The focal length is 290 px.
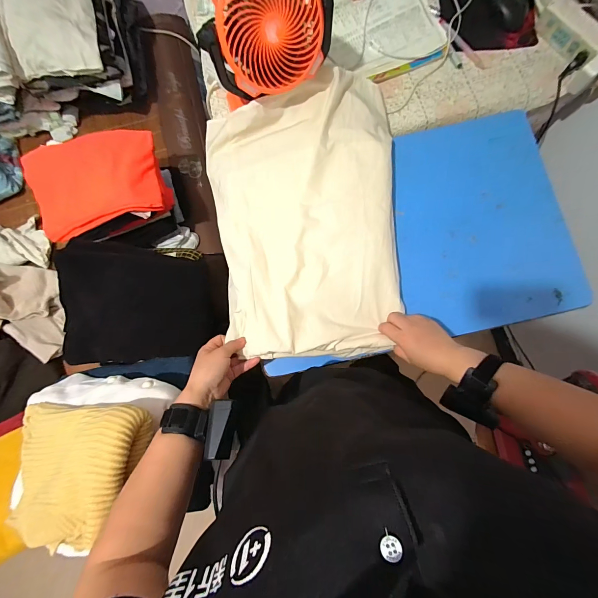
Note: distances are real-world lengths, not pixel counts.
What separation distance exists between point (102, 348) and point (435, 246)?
0.657 metres

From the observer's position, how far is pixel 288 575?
5.48 inches

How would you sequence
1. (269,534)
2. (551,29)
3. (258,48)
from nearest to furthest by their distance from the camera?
(269,534)
(258,48)
(551,29)

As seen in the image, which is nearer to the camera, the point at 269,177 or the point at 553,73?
the point at 269,177

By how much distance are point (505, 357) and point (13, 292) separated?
1.755m

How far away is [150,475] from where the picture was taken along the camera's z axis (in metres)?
0.327

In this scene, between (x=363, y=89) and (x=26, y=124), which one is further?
(x=26, y=124)

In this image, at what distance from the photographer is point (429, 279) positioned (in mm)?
545

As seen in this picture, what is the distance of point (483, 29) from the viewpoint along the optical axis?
0.618 meters

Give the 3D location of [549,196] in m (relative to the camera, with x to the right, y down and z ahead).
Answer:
(0.465, -0.190, 0.541)

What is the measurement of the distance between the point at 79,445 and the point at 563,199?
119.2 cm

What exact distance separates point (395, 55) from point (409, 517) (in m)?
0.797

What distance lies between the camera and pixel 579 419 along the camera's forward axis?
274 mm

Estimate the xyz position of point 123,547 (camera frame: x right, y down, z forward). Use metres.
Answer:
(-0.168, 0.239, 0.279)

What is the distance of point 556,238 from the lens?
52.6cm

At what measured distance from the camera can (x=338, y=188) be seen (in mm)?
505

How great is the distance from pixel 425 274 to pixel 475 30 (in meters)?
0.547

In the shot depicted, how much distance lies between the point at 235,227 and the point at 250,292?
14.0 cm

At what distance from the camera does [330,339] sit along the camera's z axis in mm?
473

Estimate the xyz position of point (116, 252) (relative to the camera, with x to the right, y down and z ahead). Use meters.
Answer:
(-0.336, -0.086, 0.537)

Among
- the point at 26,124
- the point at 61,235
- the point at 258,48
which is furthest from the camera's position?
the point at 26,124

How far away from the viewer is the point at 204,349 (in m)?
0.448

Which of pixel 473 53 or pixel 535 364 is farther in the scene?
pixel 535 364
